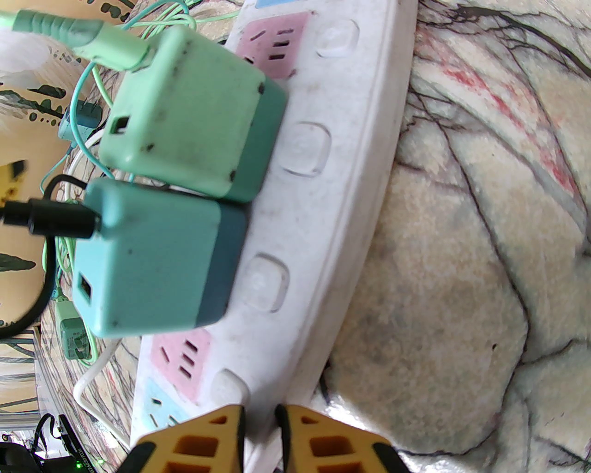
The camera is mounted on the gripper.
Operator: Between the surface at (x=313, y=331) and the surface at (x=22, y=287), which is nearer the lens?
Robot: the surface at (x=313, y=331)
Operator: Depth reading at the surface at (x=331, y=199)?
Robot: ~8.2 cm
Operator: between the surface at (x=361, y=140) and the surface at (x=363, y=280) which is further from camera
Robot: the surface at (x=363, y=280)
Operator: Find the distance between the surface at (x=224, y=267) and the camera.
Robot: ~9.4 cm
Operator: Depth to the surface at (x=378, y=291), please.
Robot: ~10.0 cm
Operator: What is the direct line distance between the surface at (x=331, y=199) and the surface at (x=378, y=291)?
Robot: ~4.0 cm
